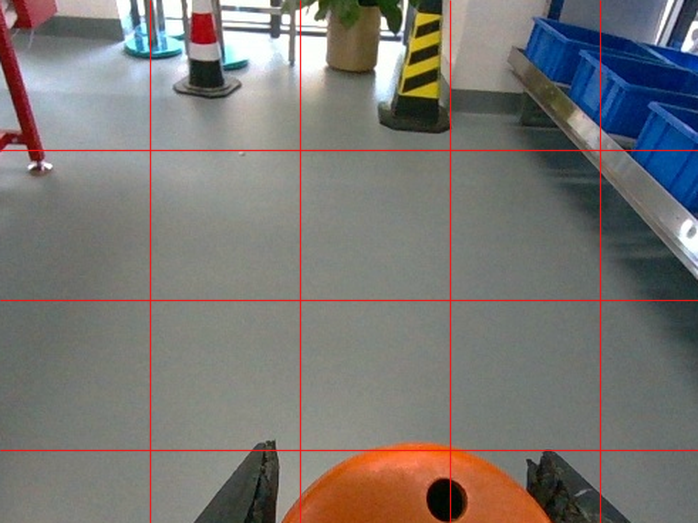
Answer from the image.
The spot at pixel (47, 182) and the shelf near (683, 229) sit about 2.10 m from each other.
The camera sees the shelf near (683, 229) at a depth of 1.50 m.
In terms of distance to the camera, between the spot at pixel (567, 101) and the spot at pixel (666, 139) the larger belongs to the spot at pixel (567, 101).
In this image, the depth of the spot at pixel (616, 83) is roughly 1.92 m.
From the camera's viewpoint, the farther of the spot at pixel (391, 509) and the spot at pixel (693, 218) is the spot at pixel (693, 218).
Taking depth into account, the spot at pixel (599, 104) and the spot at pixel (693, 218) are 0.68 m apart.
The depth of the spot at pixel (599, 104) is 2.00 m.
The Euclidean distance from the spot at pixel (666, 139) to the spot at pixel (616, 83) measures 0.35 m.
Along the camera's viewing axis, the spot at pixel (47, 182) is 2.13 m out.
